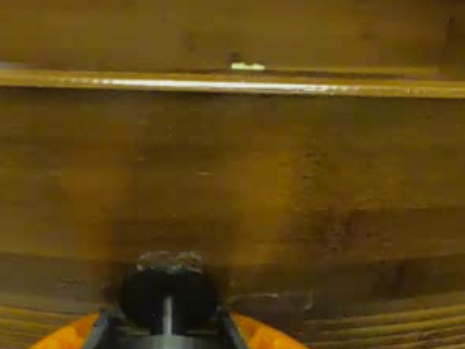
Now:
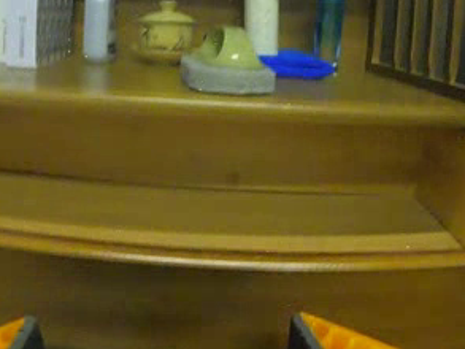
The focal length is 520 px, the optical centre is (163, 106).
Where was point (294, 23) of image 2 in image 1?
out of view
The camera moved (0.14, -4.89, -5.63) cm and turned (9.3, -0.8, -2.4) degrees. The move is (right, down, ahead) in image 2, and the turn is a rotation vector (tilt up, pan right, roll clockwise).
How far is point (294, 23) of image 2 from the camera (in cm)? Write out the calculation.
Same point in image 1: out of view, so can't triangulate
Depth ~ 71.2 cm
